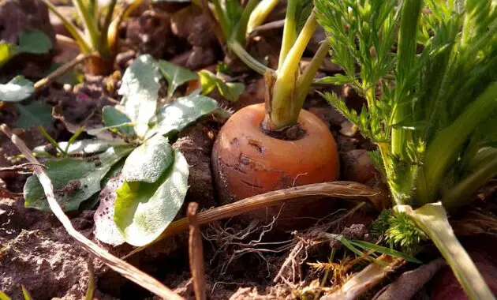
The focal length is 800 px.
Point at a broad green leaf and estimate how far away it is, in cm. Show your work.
Pixel: (72, 179)
Opposite edges: (24, 203), (132, 149)
Size in pixels = sqrt((132 - 24)^2 + (203 - 149)^2) = 121 px
True size ≈ 4.0 cm
Depth = focal length * true size / size in pixels = 800 * 4.0 / 121 = 26.4 cm
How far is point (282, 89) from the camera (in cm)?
25.7
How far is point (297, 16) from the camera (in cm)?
26.4
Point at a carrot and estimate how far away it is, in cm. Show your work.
Pixel: (278, 134)
Opposite edges: (261, 218), (297, 1)
Size in pixels = sqrt((297 - 261)^2 + (218 - 1)^2) = 220 px
True size ≈ 7.1 cm
Depth = focal length * true size / size in pixels = 800 * 7.1 / 220 = 25.8 cm
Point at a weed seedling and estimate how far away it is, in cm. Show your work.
Pixel: (131, 155)
Opposite edges: (72, 210), (191, 73)
Size in pixels = sqrt((191 - 72)^2 + (210 - 73)^2) = 181 px
True size ≈ 6.1 cm
Depth = focal length * true size / size in pixels = 800 * 6.1 / 181 = 27.0 cm
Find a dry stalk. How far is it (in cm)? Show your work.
Pixel: (274, 200)
Opposite edges: (123, 257), (376, 189)
Size in pixels = sqrt((376 - 123)^2 + (257 - 189)^2) = 262 px
True size ≈ 7.9 cm
Depth = focal length * true size / size in pixels = 800 * 7.9 / 262 = 24.1 cm
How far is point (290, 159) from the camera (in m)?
0.252
